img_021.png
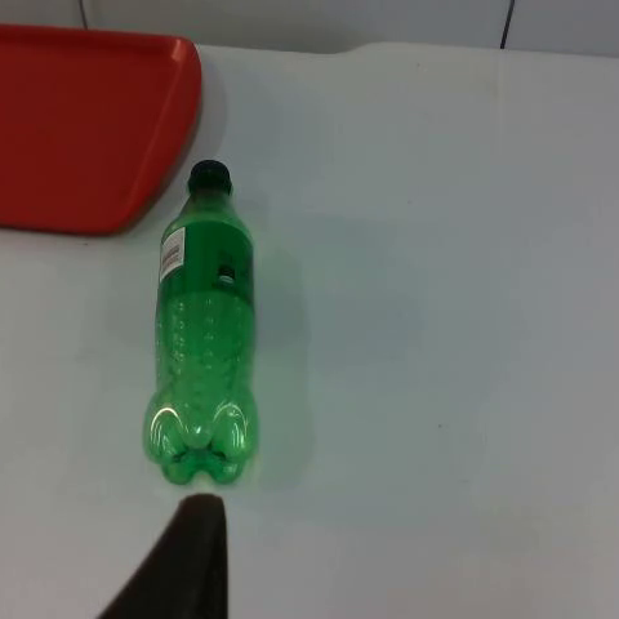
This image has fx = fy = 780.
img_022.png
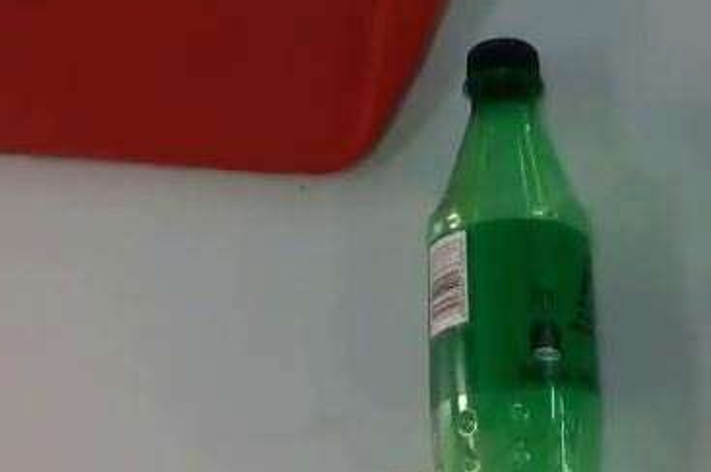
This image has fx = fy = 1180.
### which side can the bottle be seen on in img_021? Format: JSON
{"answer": "left"}

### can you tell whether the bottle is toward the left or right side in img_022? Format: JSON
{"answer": "right"}

